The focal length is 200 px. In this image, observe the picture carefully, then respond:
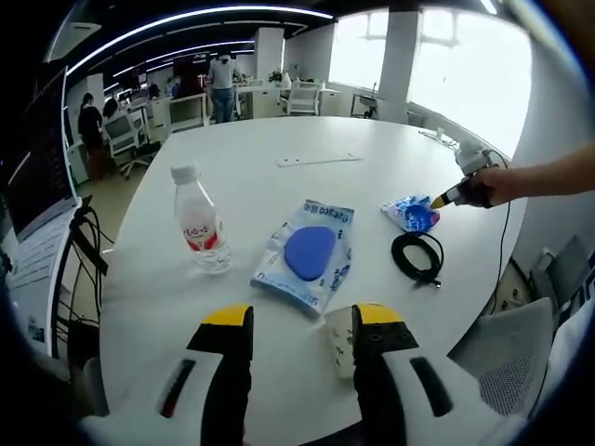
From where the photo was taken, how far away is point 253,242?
1.068 feet

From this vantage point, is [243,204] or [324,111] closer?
[243,204]

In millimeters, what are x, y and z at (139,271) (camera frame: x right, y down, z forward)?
(-288, 88, 247)

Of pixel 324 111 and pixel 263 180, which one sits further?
pixel 324 111

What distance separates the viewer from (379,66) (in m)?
2.480

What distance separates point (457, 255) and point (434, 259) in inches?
3.61

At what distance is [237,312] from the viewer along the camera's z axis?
0.095 m

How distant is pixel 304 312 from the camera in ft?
0.798

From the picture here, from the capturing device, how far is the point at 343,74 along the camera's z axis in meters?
3.339

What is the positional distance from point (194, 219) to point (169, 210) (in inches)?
9.88

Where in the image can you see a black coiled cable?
(417, 255)

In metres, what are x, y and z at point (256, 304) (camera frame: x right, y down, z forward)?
(-0.065, 0.113, 0.246)

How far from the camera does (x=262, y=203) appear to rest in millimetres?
408

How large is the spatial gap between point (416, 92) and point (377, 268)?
3088 mm

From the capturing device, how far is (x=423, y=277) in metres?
0.280

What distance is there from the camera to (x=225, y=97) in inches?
84.06

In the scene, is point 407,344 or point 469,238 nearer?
point 407,344

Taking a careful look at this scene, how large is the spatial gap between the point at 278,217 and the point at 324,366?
0.893ft

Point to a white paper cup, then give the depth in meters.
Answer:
(340,339), 0.176 meters

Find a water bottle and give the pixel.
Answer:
[202, 225]
